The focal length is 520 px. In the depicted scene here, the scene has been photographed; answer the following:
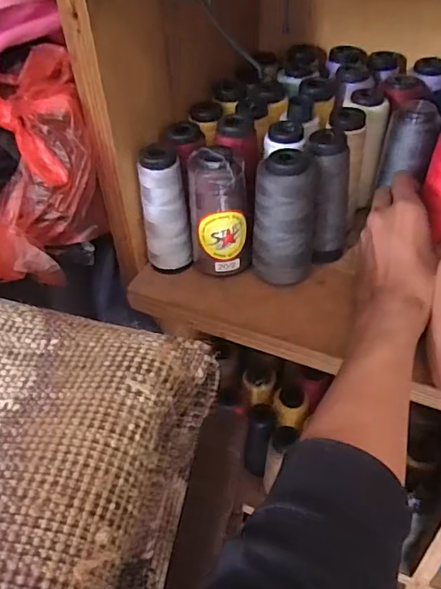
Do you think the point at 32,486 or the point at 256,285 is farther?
the point at 256,285

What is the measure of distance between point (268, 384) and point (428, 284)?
0.999 feet

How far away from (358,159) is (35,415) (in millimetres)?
362

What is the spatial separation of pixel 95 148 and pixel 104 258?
111 mm

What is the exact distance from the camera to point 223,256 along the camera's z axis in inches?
17.58

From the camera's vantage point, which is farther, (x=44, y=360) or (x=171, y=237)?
(x=171, y=237)

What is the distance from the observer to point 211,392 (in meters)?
0.272

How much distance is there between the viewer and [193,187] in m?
0.419

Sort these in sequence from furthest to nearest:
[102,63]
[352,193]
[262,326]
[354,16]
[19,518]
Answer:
[354,16]
[352,193]
[262,326]
[102,63]
[19,518]

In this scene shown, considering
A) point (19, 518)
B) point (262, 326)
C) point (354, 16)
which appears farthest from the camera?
point (354, 16)

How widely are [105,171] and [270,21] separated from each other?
0.963 feet

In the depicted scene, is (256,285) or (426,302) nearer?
(426,302)

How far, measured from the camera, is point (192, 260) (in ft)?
1.558

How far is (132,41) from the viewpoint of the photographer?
0.387m

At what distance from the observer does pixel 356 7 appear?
53.0 centimetres

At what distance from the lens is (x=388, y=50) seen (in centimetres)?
53.7

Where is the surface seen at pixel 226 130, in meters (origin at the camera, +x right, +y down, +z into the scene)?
(0.005, -0.137, 0.435)

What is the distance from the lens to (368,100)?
470 mm

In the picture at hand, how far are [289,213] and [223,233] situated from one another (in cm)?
5.8

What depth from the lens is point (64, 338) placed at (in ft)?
0.822

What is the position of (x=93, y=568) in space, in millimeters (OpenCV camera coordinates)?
(-46, 100, 186)

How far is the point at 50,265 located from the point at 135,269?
136 millimetres

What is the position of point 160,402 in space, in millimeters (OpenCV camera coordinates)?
(-26, 47, 225)
